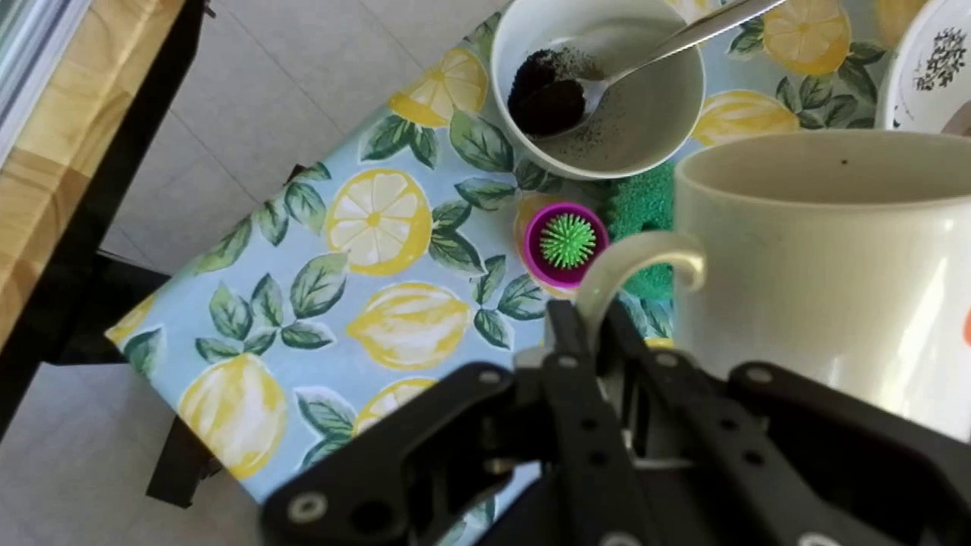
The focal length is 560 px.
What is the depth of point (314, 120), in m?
1.18
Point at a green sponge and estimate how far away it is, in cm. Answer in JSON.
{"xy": [639, 207], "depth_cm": 38.6}
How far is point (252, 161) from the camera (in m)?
1.16
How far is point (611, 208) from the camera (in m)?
0.39
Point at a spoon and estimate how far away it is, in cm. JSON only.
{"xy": [557, 97], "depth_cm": 40.2}
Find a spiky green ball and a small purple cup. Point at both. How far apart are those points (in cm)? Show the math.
Spiky green ball: at (567, 237), depth ≈ 38.1 cm
Small purple cup: at (557, 277), depth ≈ 37.8 cm
Offset across the image ≈ 2.8 cm
Depth offset = 38.1 - 37.8 = 0.3 cm
Straight-line distance = √(offset across the image² + depth offset²) = √(2.8² + 0.3²) = 2.8 cm
